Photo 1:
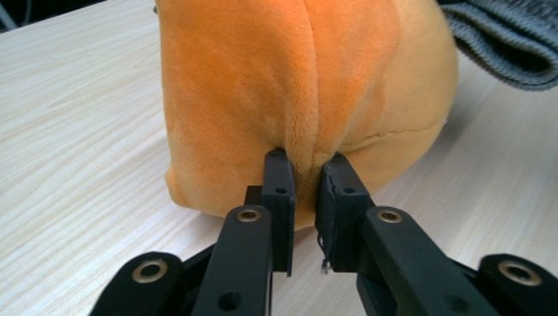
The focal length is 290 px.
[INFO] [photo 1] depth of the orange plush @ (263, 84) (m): 0.088
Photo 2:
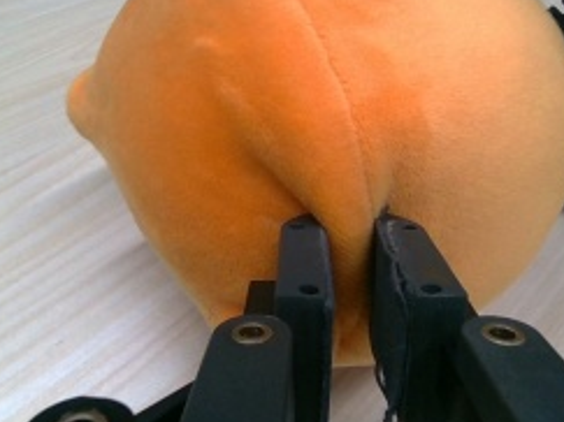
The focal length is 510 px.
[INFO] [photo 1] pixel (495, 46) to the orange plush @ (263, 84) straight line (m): 0.105
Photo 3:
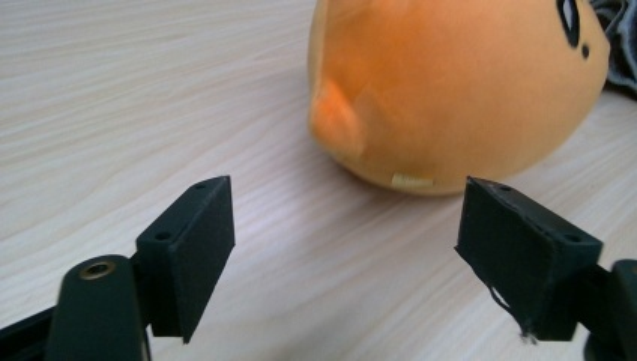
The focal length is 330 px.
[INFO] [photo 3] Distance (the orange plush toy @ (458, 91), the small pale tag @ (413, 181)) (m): 0.045
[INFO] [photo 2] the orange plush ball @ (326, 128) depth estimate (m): 0.088
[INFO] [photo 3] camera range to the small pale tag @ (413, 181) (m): 0.156
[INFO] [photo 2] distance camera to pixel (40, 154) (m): 0.217
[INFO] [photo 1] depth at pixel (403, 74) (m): 0.102
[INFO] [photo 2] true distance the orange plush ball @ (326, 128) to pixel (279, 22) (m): 0.021
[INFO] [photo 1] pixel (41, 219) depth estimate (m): 0.158
